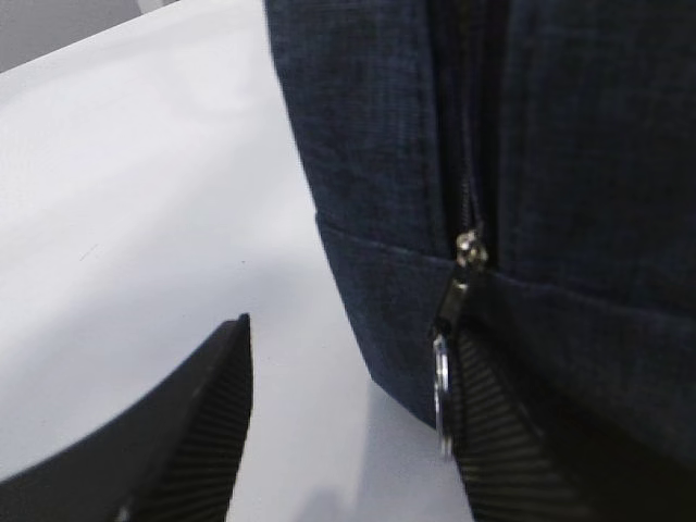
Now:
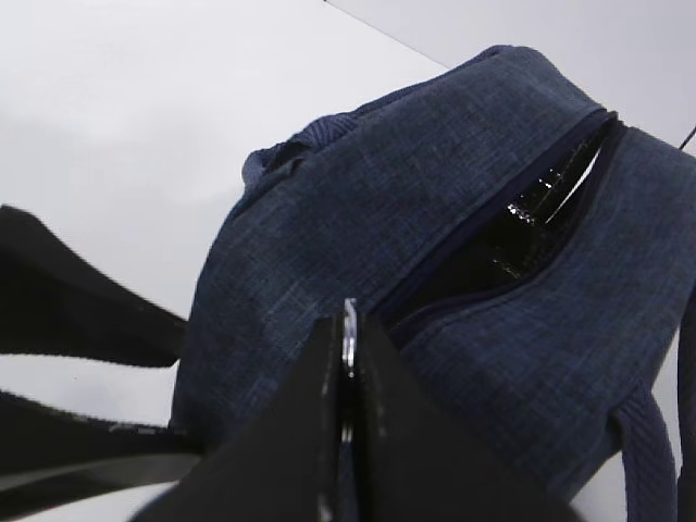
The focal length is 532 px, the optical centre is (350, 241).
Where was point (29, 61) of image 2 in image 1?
[198, 49]
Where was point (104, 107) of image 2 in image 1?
[262, 62]
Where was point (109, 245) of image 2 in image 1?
[266, 148]
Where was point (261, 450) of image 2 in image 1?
on the gripper
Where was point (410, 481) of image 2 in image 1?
on the gripper
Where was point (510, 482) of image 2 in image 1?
on the gripper
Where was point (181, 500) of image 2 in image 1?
on the gripper
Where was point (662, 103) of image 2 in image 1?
out of view
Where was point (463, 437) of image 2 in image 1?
on the gripper
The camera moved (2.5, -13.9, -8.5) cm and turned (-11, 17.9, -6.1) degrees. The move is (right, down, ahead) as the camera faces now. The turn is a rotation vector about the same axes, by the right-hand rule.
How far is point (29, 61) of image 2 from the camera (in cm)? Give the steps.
Same point in image 1: (198, 49)
Lens distortion: small
Corrected for the turn = (198, 49) rotated by (11, -17.9, 6.1) degrees = (-2, -152)
Parallax in y = -152 - 61 = -213 px
Pixels from centre = -152 - 241 = -393 px
Depth = (focal length × move down - pixels from centre × move ahead) / parallax = (532 × (-13.9) - (-393) × (-8.5)) / (-213) = (-7394.8 - 3340.5) / (-213) = -10735.3 / (-213) = 50.4 cm
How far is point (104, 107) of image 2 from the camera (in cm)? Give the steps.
Same point in image 1: (262, 62)
Lens distortion: small
Corrected for the turn = (262, 62) rotated by (11, -17.9, 6.1) degrees = (88, -111)
Parallax in y = -111 - 107 = -218 px
Pixels from centre = -111 - 241 = -352 px
Depth = (focal length × move down - pixels from centre × move ahead) / parallax = (532 × (-13.9) - (-352) × (-8.5)) / (-218) = (-7394.8 - 2992) / (-218) = -10386.8 / (-218) = 47.6 cm
